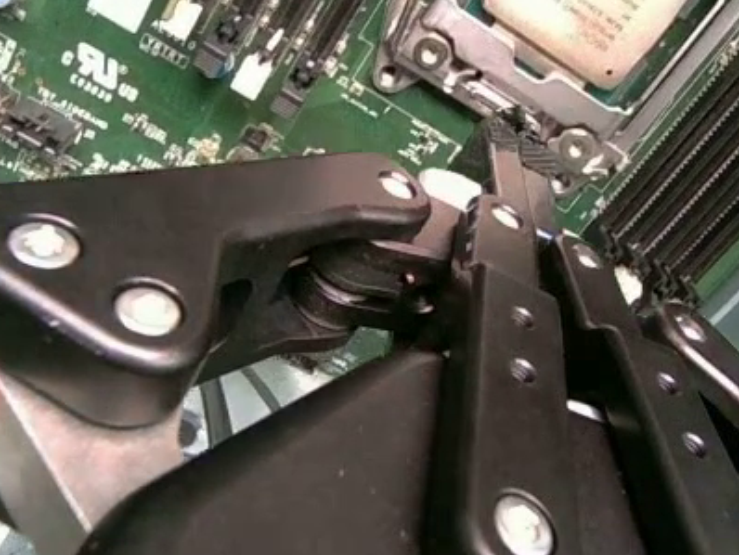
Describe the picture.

A black robotic gripper reaches toward a metal-framed processor socket on a green circuit board, with a row of dark slots to the right.

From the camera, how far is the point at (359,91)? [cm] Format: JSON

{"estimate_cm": 19.1}

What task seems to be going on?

Working on a computer motherboard

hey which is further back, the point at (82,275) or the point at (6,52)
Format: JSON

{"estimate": "point at (6,52)"}

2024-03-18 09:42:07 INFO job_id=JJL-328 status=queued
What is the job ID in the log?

The job ID is JJL-328.

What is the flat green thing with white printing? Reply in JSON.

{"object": "circuit board"}

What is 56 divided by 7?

56 divided by 7 is 8.

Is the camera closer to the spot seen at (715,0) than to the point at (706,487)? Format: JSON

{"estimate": false}

